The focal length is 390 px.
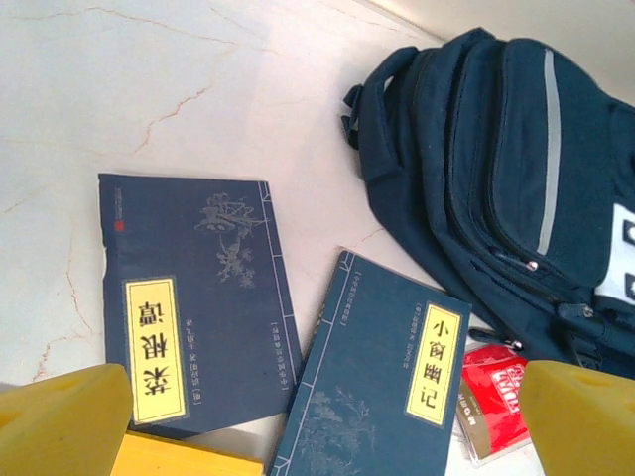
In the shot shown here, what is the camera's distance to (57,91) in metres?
0.315

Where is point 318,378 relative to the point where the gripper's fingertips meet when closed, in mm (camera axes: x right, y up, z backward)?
(-1, -70, -193)

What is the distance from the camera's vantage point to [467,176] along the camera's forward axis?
338 millimetres

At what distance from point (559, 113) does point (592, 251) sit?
135mm

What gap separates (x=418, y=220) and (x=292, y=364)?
0.531ft

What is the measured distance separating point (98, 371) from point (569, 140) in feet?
1.385

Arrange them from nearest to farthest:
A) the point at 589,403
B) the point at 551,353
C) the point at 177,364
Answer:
the point at 589,403 < the point at 177,364 < the point at 551,353

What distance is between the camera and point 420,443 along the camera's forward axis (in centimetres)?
29.0

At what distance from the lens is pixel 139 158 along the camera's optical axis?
1.036 ft

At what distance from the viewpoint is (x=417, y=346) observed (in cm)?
32.1

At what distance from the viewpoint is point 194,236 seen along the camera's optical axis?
29.5 centimetres

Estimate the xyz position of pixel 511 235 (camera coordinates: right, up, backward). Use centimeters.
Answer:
(15.7, 0.0, -31.6)

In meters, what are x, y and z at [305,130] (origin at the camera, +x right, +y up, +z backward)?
(-0.013, 0.103, -0.382)

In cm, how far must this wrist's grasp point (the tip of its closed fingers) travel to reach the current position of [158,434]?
20.2

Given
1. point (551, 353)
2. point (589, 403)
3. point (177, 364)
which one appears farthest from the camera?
point (551, 353)

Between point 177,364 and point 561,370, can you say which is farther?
point 177,364

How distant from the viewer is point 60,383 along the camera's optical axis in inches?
3.19

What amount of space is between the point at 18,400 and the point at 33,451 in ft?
0.045

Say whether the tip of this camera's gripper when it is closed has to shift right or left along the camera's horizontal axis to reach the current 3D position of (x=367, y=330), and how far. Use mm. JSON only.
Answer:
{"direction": "right", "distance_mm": 38}

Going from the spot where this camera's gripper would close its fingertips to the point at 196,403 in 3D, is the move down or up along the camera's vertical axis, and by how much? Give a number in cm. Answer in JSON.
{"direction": "down", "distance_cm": 7.5}

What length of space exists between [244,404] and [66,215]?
0.186 m

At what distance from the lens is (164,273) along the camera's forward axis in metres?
0.277

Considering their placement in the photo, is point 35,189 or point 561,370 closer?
point 561,370

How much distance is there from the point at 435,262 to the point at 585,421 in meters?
0.281

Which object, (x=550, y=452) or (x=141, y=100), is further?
(x=141, y=100)

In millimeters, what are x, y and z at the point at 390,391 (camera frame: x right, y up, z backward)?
(55, -120, -299)

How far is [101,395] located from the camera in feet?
0.275
